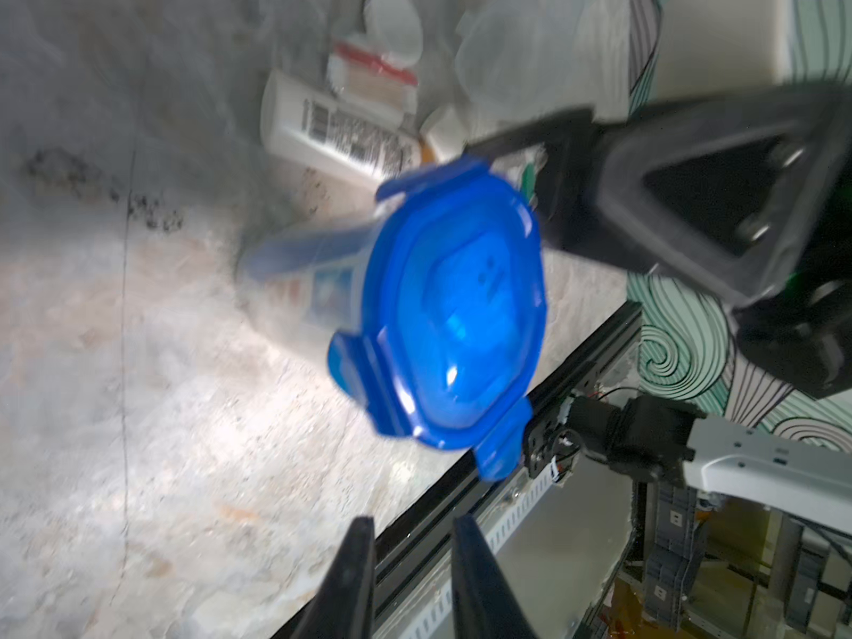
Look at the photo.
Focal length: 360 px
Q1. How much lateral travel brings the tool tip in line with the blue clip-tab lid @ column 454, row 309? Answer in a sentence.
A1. To be in line with the blue clip-tab lid @ column 454, row 309, the fingertips should slide 1.3cm to the right.

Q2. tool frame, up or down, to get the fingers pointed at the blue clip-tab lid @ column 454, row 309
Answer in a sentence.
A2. To aim directly at the blue clip-tab lid @ column 454, row 309, the end effector must shift, in its own frame, up.

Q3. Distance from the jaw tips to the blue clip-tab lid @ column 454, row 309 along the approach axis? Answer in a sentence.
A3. In the gripper's forward direction, the gap from the tips to the blue clip-tab lid @ column 454, row 309 measures 3.9cm.

